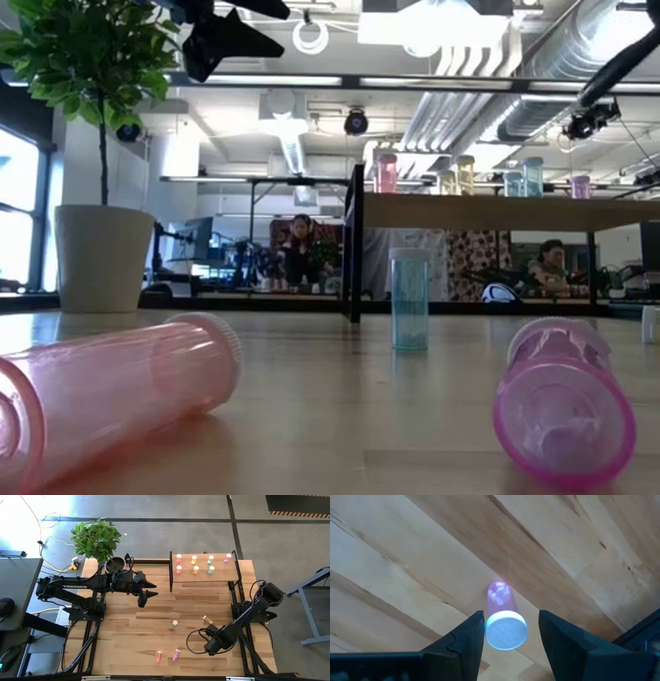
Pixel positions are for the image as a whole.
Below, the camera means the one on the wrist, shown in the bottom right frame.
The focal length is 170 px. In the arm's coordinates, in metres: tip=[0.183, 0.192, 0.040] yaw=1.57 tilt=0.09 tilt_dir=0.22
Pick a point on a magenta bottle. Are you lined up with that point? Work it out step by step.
Magenta bottle: at (504, 618)
Spot straight below the gripper: (514, 616)
Offset right in the image ≈ -0.007 m
Offset up in the image ≈ 0.007 m
Image right, in the arm's axes = (cos(yaw), sin(yaw)) = (cos(1.57), sin(1.57)) = (0.001, 1.000)
Image up, in the arm's axes = (-sin(yaw), cos(yaw)) = (-1.000, 0.001)
Move = offset right * image right + offset up * image up = -0.007 * (0.001, 1.000) + 0.007 * (-1.000, 0.001) = (-0.007, -0.007) m
Target = tip + move = (0.183, 0.192) + (-0.007, -0.007) = (0.176, 0.185) m
Distance to move = sqrt((-0.007)^2 + (-0.007)^2) = 0.010 m
Lined up (within 0.02 m)? 0.010 < 0.02, so yes
